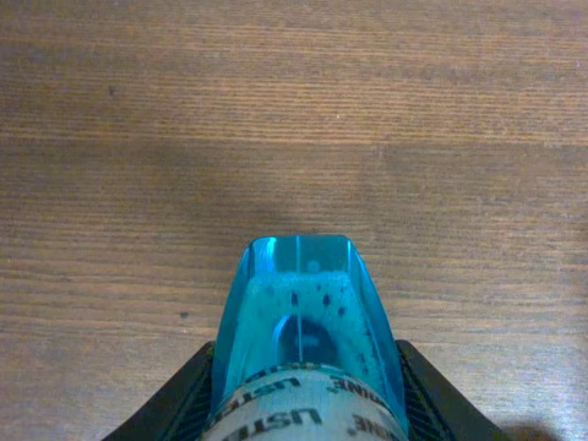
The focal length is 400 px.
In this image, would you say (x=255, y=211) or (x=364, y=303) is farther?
(x=255, y=211)

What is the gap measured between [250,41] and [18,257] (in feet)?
0.570

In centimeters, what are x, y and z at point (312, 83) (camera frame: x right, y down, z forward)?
(1.1, -7.6, 22.2)

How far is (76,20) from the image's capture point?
0.236 meters

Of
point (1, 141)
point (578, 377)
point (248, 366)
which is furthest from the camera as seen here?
point (1, 141)

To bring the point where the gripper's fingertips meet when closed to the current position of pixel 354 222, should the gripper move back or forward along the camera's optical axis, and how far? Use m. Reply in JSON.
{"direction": "forward", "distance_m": 0.116}

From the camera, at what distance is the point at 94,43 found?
0.766ft

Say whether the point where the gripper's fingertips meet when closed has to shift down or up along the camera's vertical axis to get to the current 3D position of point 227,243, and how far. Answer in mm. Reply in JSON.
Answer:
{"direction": "up", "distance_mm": 22}

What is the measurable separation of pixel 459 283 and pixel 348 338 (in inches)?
5.71

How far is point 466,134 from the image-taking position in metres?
0.210

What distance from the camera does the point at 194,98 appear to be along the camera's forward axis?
0.225 metres

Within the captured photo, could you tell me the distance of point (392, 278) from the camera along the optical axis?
20.5 cm

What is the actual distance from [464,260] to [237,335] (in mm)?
159

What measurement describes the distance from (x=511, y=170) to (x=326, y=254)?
163mm

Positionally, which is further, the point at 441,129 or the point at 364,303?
the point at 441,129

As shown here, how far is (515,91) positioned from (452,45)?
0.139 feet

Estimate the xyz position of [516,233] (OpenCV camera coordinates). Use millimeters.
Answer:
(117, 7, 202)

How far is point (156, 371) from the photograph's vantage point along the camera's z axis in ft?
0.678

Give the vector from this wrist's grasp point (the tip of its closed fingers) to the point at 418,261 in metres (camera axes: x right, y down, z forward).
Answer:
(0.062, -0.012, 0.110)

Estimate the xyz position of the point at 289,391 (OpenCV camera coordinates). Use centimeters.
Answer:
(-0.1, 2.7, 6.3)

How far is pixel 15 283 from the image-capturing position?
218mm

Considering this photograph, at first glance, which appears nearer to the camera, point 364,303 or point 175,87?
point 364,303

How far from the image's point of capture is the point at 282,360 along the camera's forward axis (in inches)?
2.92

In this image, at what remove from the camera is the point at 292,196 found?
21.5cm

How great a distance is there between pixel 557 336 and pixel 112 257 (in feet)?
0.773

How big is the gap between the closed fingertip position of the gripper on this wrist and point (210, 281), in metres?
0.125

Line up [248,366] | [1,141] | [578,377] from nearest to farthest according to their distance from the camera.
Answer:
[248,366]
[578,377]
[1,141]
